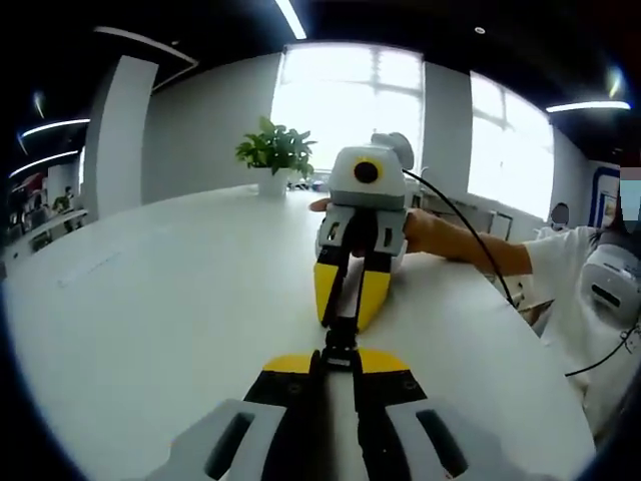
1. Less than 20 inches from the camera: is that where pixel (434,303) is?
Yes.
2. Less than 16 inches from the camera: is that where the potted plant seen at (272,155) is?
No.
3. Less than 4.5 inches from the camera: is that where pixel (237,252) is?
No.
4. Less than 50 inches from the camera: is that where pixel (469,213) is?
No.
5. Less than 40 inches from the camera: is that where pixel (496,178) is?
No.
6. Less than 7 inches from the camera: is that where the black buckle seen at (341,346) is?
Yes.
